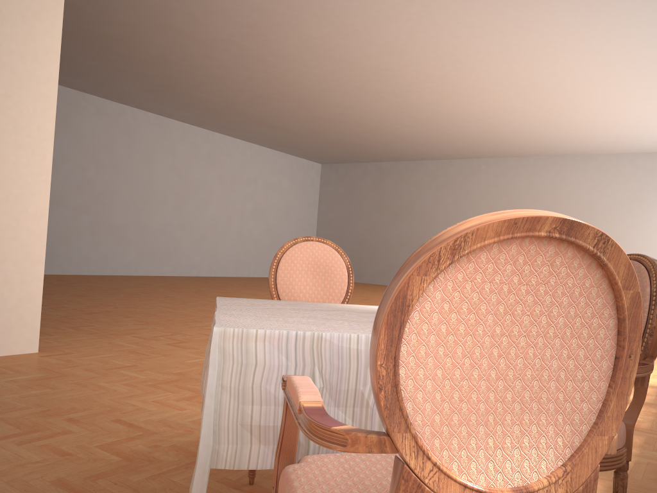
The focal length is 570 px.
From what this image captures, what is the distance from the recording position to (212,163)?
15720mm

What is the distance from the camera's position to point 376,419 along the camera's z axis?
1294mm

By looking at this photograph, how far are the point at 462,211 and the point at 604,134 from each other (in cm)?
493

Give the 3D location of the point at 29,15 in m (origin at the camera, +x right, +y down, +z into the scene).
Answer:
(-2.05, -1.63, 3.90)

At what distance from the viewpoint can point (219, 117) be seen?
13939mm

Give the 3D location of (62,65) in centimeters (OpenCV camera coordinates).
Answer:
(-494, -350, 1057)

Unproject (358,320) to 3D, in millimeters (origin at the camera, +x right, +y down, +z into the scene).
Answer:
(82, 185, 1569)

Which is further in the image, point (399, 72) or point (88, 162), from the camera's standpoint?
point (88, 162)

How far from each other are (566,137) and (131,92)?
32.3 ft

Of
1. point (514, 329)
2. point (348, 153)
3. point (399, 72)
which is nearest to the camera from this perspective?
point (514, 329)

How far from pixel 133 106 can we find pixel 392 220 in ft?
28.1

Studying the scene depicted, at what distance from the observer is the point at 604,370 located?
0.81 meters

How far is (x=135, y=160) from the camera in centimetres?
1365

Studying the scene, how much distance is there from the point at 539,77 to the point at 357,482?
9517mm

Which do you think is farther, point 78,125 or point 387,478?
point 78,125

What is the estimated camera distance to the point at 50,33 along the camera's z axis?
13.2ft

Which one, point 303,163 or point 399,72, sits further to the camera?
point 303,163

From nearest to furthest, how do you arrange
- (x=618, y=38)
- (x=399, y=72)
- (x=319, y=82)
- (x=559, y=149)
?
(x=618, y=38) → (x=399, y=72) → (x=319, y=82) → (x=559, y=149)

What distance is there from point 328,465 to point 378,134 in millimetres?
13855

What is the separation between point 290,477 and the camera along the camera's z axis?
1.08 meters

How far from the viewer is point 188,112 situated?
44.5ft

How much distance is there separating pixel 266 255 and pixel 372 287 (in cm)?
370

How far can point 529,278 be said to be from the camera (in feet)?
2.47
